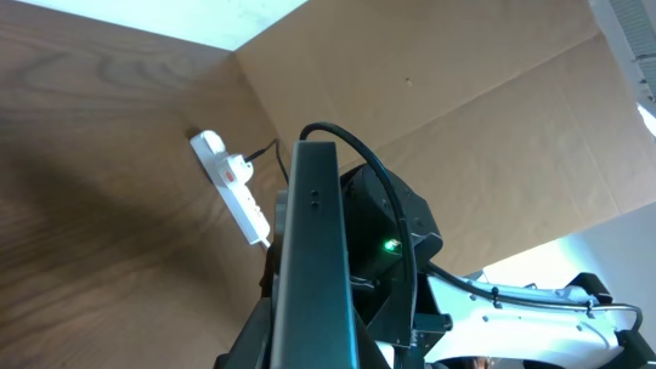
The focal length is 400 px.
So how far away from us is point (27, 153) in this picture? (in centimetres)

37.0 centimetres

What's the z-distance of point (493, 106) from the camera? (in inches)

36.7 inches

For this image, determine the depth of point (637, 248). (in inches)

119.7 inches

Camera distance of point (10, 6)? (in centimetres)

43.2 centimetres

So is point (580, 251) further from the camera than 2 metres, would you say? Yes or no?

Yes

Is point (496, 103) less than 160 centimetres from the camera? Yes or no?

Yes

